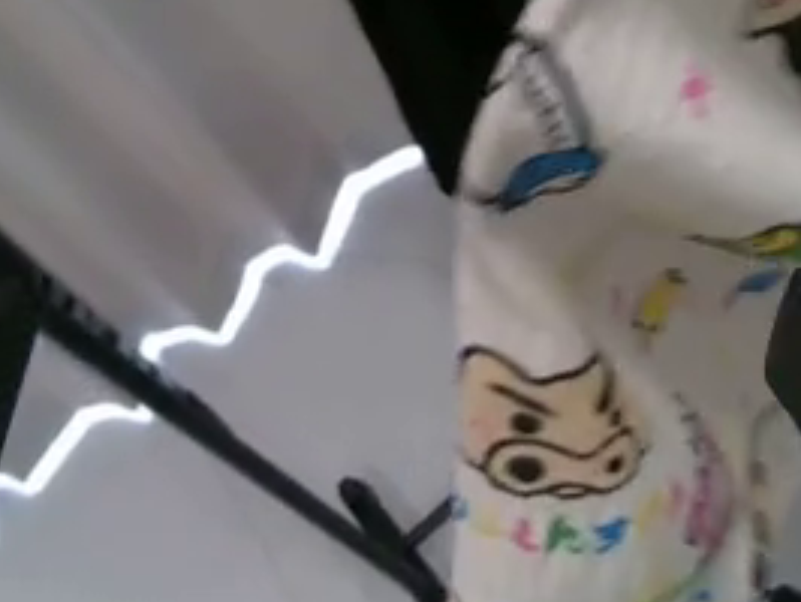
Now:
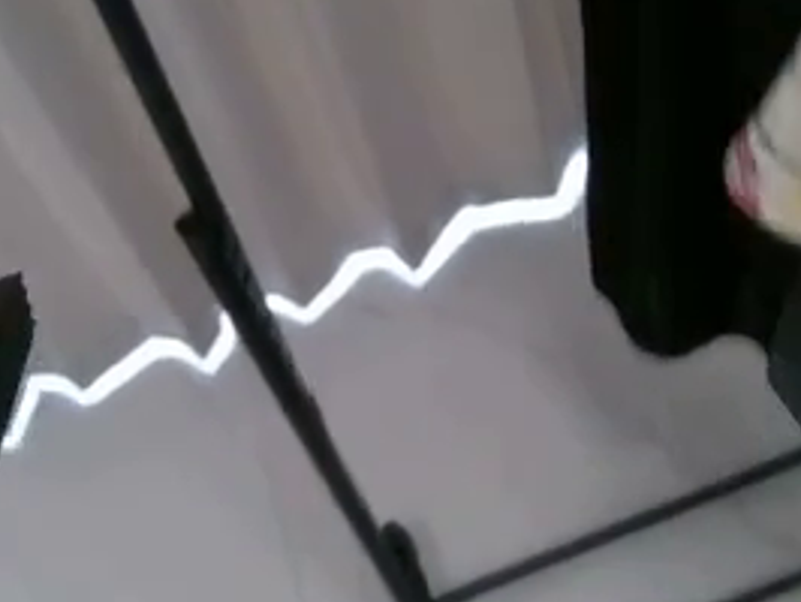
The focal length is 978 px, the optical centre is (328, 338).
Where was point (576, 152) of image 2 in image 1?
hidden
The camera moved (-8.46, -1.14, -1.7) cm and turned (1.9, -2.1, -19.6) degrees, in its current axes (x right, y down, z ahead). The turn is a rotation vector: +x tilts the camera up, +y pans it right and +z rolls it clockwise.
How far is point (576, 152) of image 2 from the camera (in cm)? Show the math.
Match in image 1: hidden, so can't triangulate
Depth by eye ≈ 140.6 cm
